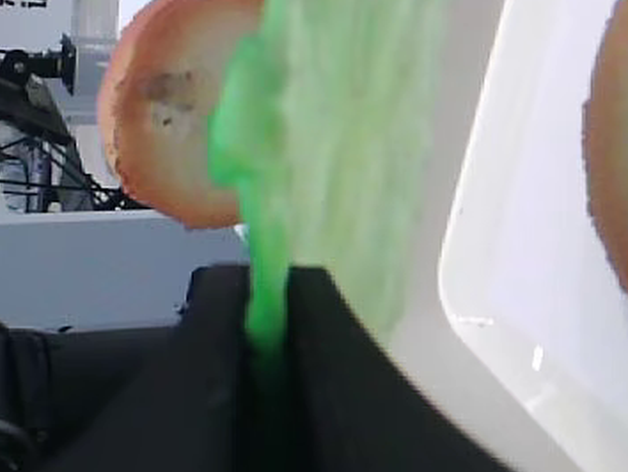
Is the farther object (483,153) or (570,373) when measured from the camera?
(483,153)

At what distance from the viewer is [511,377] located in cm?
26.5

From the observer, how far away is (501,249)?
26.3 cm

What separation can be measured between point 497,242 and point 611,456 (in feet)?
0.216

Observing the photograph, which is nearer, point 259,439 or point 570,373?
point 259,439

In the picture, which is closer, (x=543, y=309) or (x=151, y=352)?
(x=543, y=309)

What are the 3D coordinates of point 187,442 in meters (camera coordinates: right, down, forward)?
(-0.011, 0.018, 0.077)

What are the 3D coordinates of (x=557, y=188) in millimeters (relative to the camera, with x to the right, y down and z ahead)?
(66, -13, 241)

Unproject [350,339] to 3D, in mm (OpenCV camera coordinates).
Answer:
(4, 11, 97)

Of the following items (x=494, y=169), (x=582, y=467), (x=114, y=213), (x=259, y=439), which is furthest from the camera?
(x=114, y=213)

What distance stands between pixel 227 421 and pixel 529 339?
0.617 feet

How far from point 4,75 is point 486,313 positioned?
0.995 m

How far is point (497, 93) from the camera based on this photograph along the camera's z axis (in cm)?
25.9

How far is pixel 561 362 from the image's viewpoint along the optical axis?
245 mm

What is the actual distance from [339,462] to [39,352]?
383mm

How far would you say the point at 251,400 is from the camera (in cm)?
10.3

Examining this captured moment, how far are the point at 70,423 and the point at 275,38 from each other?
1.140 feet

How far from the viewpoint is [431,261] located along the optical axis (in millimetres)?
288

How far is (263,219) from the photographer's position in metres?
0.104

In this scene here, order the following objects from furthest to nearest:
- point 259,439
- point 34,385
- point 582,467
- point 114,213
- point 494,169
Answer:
point 114,213, point 34,385, point 494,169, point 582,467, point 259,439

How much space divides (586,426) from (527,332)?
0.030m

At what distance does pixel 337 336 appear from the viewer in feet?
0.321

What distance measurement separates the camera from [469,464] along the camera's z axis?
7.4 cm
